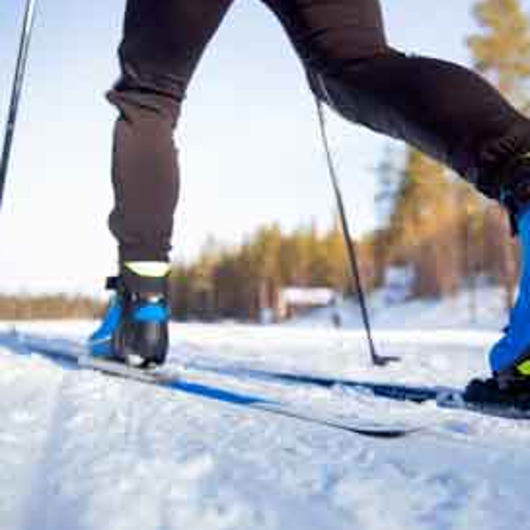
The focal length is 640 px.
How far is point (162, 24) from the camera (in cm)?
95.8
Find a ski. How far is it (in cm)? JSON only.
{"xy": [227, 394], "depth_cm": 83.4}
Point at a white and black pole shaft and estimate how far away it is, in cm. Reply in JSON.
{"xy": [349, 246], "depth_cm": 155.1}
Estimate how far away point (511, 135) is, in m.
0.73
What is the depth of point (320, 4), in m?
0.90
